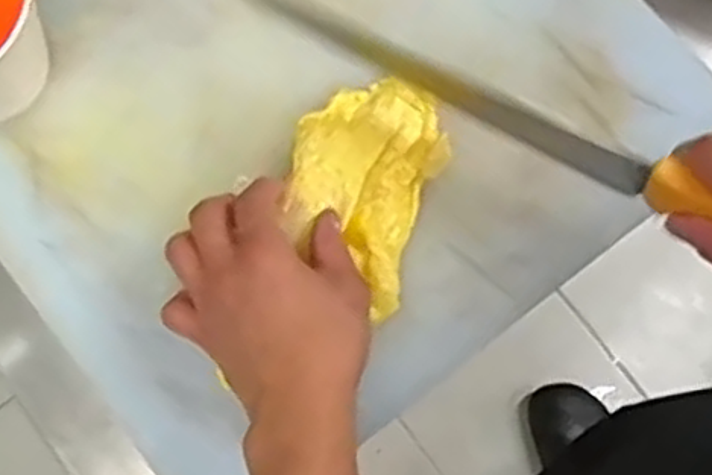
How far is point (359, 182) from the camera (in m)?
0.535
